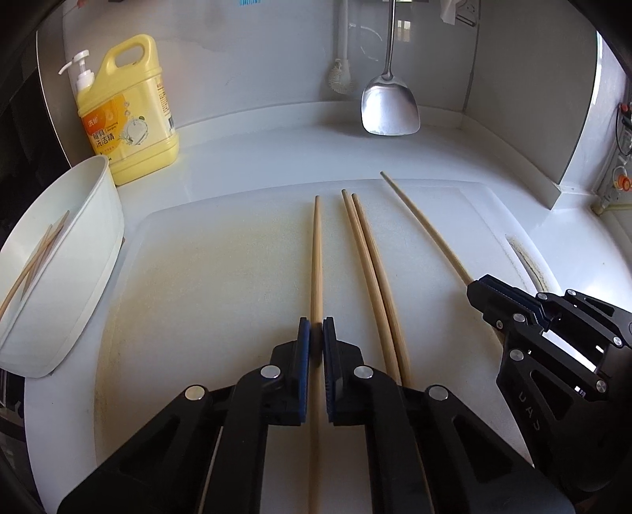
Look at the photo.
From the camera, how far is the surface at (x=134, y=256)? 17.1 cm
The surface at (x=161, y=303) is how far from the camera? 14.4 cm
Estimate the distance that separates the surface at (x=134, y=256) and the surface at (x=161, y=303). 6.8 cm
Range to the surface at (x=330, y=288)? 14.9 cm
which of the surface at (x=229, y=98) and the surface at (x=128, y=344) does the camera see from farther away The surface at (x=229, y=98)
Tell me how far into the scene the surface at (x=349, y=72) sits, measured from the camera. 29.2 cm
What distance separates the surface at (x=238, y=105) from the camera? 31.7 cm
